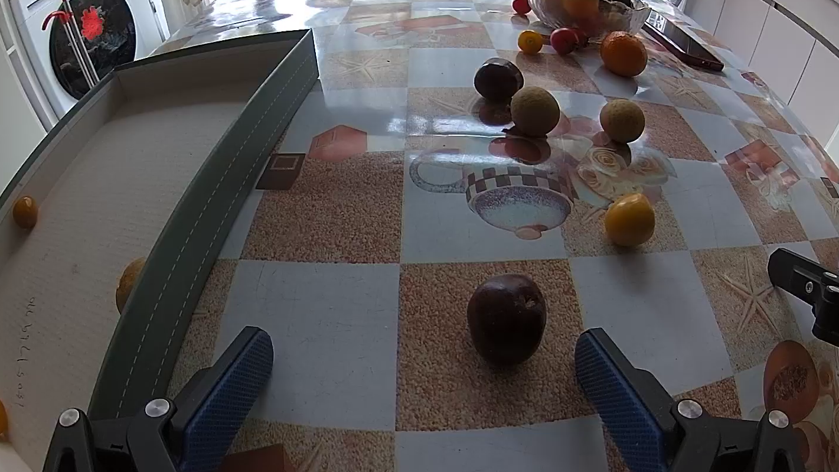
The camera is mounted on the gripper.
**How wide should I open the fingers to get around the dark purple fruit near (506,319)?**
2.4 cm.

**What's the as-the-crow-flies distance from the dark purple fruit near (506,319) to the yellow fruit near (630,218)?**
7.1 cm.

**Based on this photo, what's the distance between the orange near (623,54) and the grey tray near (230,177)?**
26.9 cm.

